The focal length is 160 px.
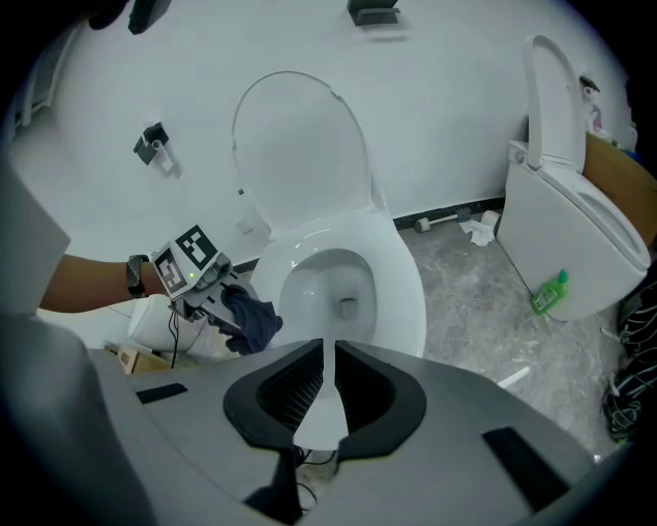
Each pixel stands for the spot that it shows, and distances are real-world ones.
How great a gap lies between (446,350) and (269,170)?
0.815 meters

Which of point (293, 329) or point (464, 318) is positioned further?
point (464, 318)

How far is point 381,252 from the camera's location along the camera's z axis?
0.291 m

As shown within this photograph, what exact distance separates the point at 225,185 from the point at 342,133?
682mm

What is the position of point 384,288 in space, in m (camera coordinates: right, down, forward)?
(0.093, 0.042, 0.252)

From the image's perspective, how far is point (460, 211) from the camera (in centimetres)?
72.7

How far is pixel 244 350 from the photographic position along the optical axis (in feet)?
0.694

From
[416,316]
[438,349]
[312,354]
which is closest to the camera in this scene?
[312,354]

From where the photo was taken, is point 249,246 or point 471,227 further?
point 249,246

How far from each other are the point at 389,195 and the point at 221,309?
81.8cm

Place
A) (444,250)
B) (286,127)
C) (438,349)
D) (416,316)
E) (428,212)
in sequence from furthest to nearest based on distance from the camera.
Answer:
(428,212) > (444,250) > (438,349) > (286,127) > (416,316)

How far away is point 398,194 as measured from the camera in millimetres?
724

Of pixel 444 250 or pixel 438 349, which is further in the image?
pixel 444 250

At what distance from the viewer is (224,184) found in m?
0.674

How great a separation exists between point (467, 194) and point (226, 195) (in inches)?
52.65

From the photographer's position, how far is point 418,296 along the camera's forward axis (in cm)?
20.2

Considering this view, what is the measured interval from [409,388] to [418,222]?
927 millimetres

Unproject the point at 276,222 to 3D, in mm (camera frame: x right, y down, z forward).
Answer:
(-158, -125, 458)

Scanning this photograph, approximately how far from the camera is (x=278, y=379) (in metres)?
0.062

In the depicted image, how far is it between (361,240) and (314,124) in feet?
1.003

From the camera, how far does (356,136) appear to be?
12.29 inches

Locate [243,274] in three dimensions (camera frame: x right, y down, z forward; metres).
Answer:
(-0.671, 0.093, 1.152)

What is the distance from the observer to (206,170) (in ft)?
1.990
